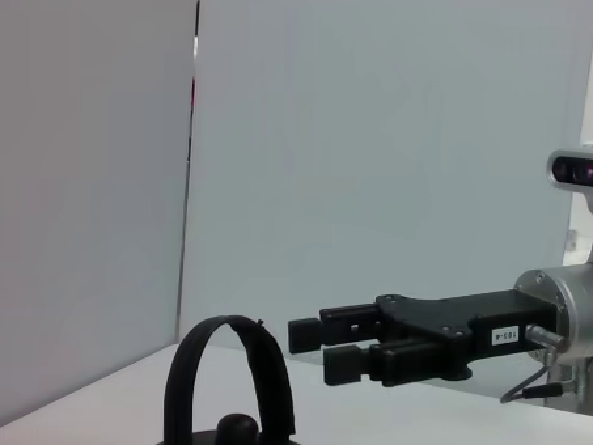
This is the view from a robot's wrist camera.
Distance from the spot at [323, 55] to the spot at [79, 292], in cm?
Close to 33.8 cm.

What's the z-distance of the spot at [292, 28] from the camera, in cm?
I'd say 82.6 cm.

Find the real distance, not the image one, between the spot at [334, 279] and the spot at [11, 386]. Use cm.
~34.0 cm

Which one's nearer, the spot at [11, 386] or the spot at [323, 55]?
I'd say the spot at [11, 386].

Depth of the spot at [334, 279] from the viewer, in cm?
Its depth is about 83.6 cm.

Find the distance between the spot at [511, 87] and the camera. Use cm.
Depth: 76.8 cm.

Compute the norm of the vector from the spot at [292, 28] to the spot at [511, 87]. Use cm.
Estimated: 22.9 cm.

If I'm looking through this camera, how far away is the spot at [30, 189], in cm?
Somewhere near 62.5 cm.

